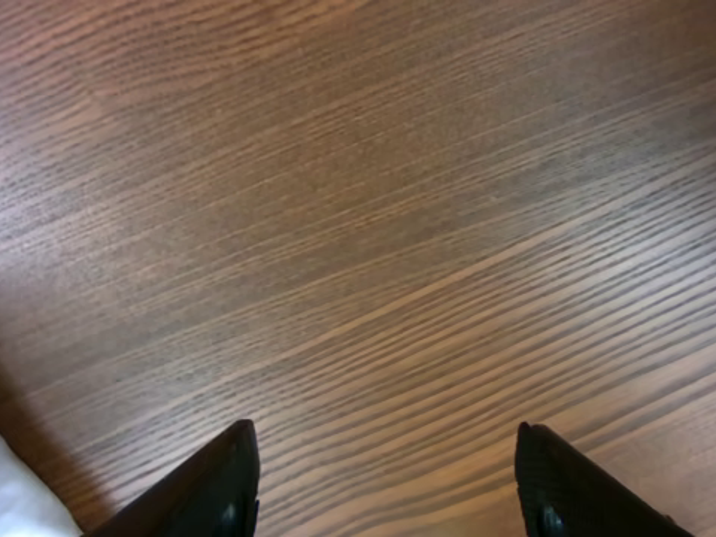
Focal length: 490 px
Say the depth of point column 663, row 475.
=> 28.7 centimeters
I'd like to know the distance between point column 12, row 90 and point column 663, row 475.
=> 38.7 centimeters
Point column 712, row 400 — depth?
=> 26.9 centimeters
Camera-to-point column 12, row 90 range?
=> 18.9 centimeters
Given point column 506, row 117 and point column 99, row 406, return the one farther from the camera.
=> point column 99, row 406
